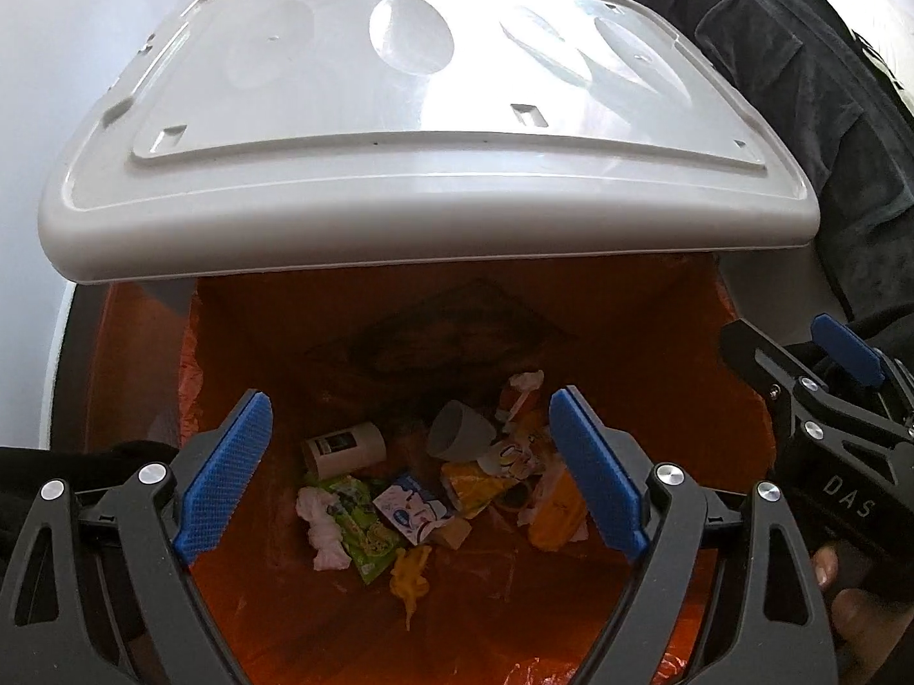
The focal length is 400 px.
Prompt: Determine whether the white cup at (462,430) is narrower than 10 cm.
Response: yep

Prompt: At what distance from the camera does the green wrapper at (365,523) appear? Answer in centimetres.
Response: 35.5 cm

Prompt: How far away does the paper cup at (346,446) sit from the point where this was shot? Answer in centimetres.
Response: 37.8 cm

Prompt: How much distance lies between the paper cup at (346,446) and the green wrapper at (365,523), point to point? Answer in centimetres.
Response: 8.6 cm

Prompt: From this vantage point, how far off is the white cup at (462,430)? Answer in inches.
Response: 15.5 in

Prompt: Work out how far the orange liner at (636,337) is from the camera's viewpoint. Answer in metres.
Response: 0.322 m

